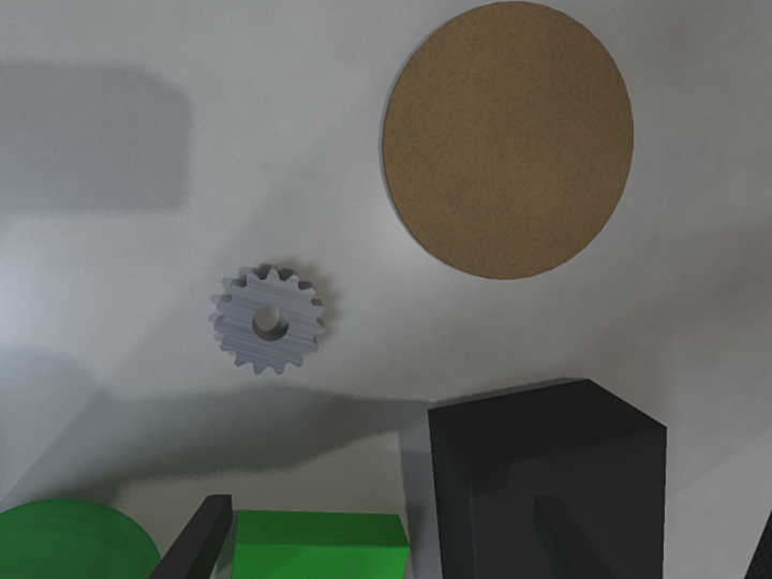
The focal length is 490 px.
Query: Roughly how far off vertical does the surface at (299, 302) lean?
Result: 90°
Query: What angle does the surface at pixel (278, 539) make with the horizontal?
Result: 89°
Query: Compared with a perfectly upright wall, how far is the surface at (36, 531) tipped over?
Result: 5°
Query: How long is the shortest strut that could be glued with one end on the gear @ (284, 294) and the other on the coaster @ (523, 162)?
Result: 0.038 m
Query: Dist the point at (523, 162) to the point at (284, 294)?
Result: 0.093 m
